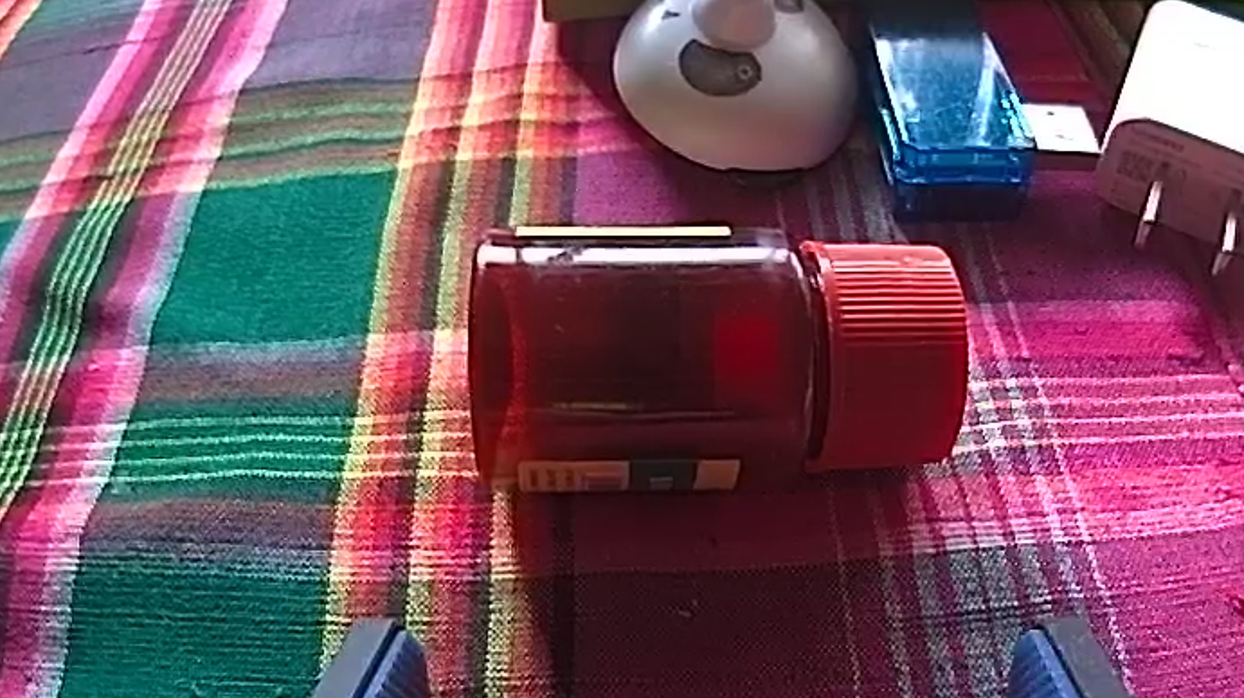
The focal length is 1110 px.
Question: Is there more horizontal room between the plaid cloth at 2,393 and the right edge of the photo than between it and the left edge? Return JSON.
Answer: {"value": "yes"}

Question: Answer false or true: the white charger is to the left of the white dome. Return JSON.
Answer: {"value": "false"}

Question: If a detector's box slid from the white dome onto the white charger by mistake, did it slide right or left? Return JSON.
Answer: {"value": "right"}

